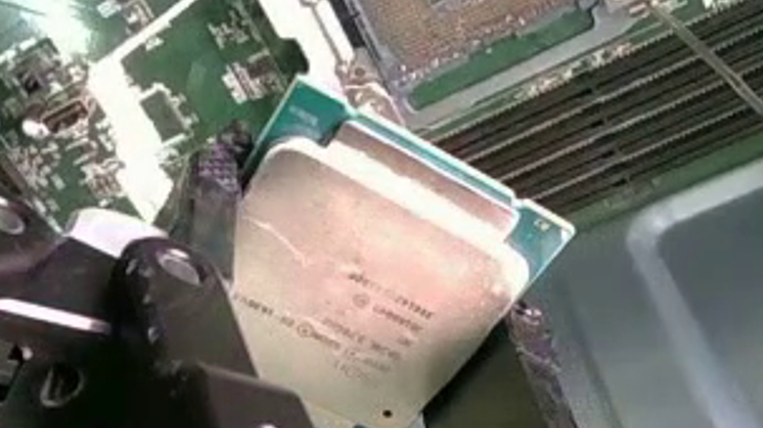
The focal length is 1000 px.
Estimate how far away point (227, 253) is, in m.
0.127
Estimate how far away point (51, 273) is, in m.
0.111
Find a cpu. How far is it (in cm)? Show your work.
Location: (371, 310)
Endpoints: (236, 205), (477, 346)
Size in the image = √((477 − 236)² + (346 − 205)²) = 279 px
Actual size ≈ 4.2 cm
Distance = focal length × actual size / size in the image = 1000 × 4.2 / 279 = 15.1 cm
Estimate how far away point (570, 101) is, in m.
0.271
